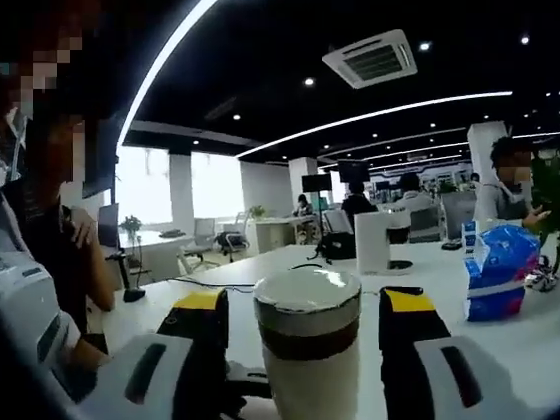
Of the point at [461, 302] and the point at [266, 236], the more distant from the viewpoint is the point at [266, 236].
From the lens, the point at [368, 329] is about thirty-five centimetres away.
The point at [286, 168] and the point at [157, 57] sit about five hundred thirty-nine centimetres from each other.
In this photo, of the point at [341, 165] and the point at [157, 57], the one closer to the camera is the point at [157, 57].
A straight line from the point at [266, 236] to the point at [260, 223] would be thirty-three centimetres long.
